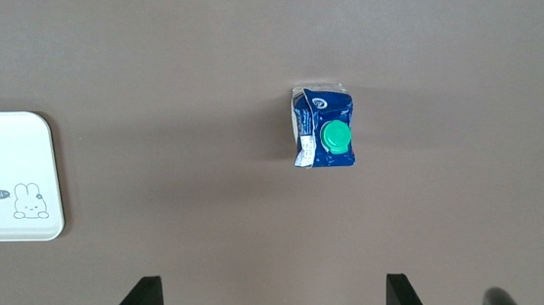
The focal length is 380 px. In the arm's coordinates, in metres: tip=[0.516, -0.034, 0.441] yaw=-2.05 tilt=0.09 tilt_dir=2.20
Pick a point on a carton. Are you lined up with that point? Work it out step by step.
Carton: pixel (323, 129)
Going straight down, the gripper lands at: (297, 152)
Error right in the image ~ 0.029 m
Error up in the image ~ 0.025 m
Image right, in the arm's axes = (cos(yaw), sin(yaw)) = (cos(-2.05), sin(-2.05)) = (-0.461, -0.887)
Image up, in the arm's axes = (-sin(yaw), cos(yaw)) = (0.887, -0.461)
Move = error right * image right + error up * image up = 0.029 * (-0.461, -0.887) + 0.025 * (0.887, -0.461) = (0.009, -0.037) m
New position = tip + move = (0.516, -0.034) + (0.009, -0.037) = (0.525, -0.071) m
Distance to move = sqrt(0.009**2 + (-0.037)**2) = 0.038 m
Lined up (within 0.02 m)? 0.038 >= 0.02, so no
